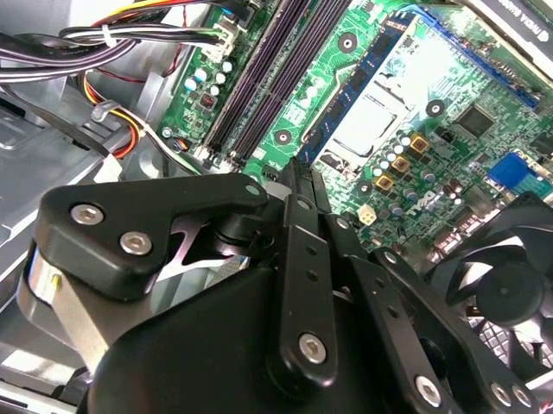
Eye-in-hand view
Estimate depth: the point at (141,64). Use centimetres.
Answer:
I'd estimate 24.1 centimetres.
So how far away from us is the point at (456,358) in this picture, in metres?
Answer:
The depth is 0.092 metres.
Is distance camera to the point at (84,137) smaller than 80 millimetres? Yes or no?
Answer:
no
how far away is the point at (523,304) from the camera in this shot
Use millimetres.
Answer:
Depth: 174 millimetres.
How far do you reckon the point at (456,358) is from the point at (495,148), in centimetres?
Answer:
Roughly 20.4 centimetres.
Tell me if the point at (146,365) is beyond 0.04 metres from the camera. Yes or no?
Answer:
yes
